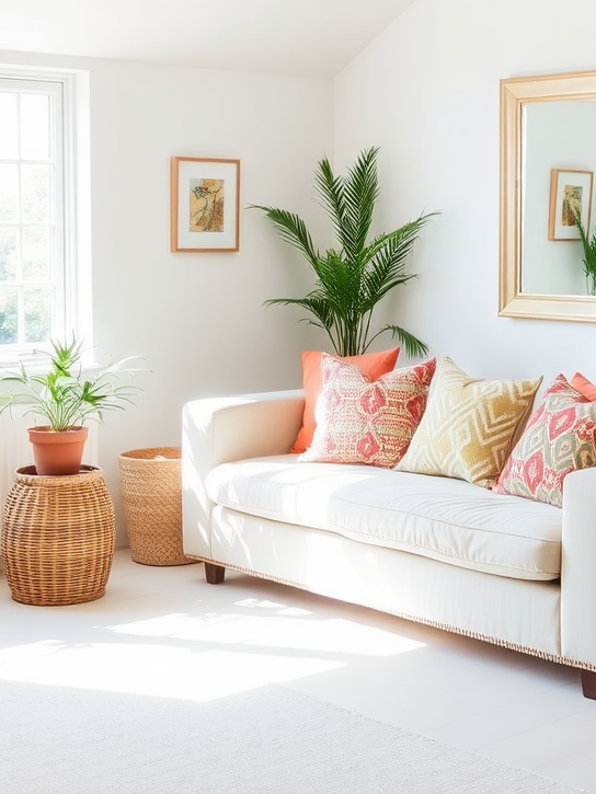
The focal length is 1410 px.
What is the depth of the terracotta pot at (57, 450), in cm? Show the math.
Edge pixels: (27, 432), (88, 432)
Real size ≈ 22.7 cm
Size in pixels = 88 - 27 = 61 px
Distance from the camera = focal length × real size / size in pixels = 1410 × 22.7 / 61 = 524.7 cm
